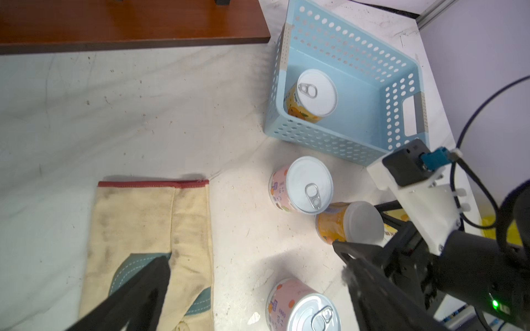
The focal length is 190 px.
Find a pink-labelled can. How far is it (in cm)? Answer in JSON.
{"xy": [299, 308], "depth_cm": 21.6}
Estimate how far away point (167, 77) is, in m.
0.28
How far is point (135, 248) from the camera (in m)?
0.22
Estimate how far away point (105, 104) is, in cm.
24.9
